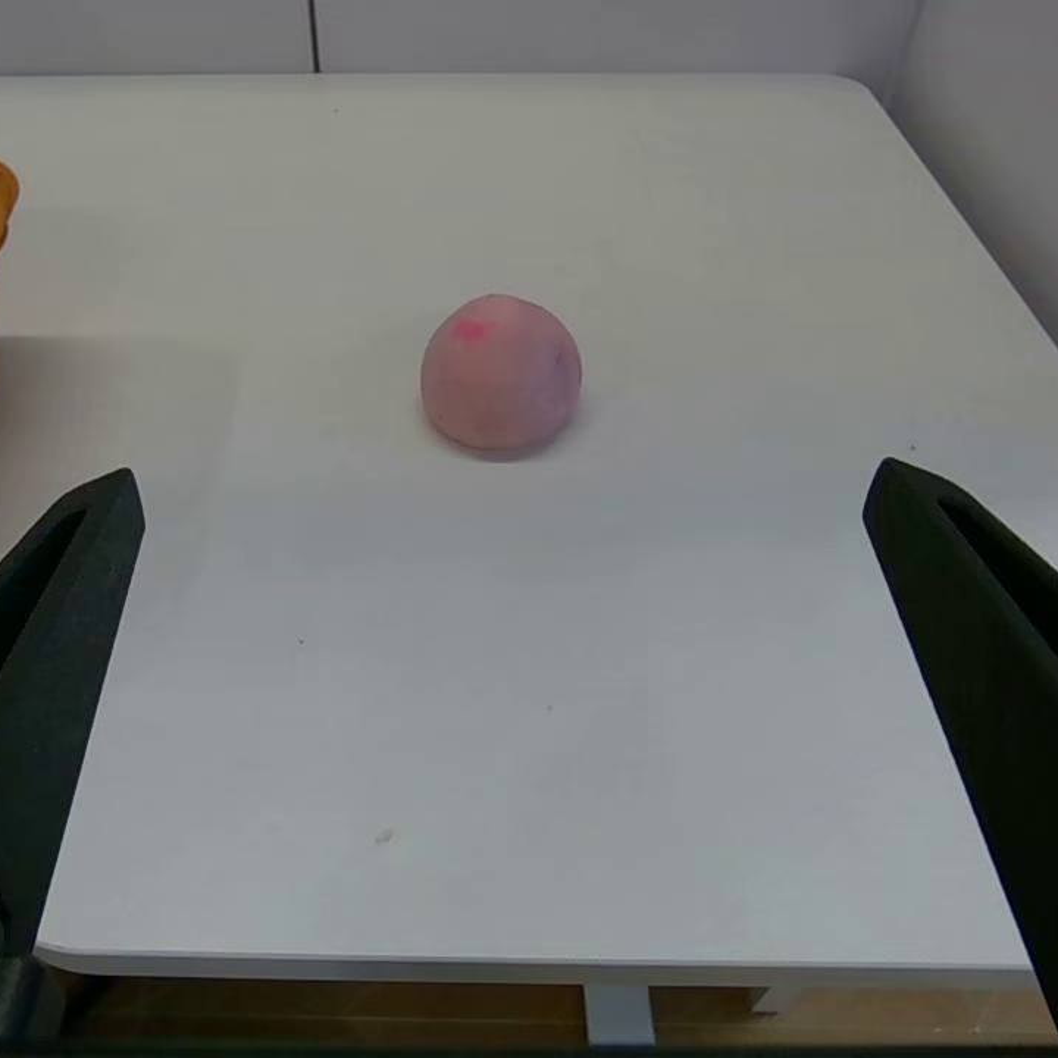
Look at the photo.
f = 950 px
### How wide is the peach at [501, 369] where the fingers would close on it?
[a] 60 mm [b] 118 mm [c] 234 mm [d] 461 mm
[a]

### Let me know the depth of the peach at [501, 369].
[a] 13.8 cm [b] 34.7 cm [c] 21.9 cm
[b]

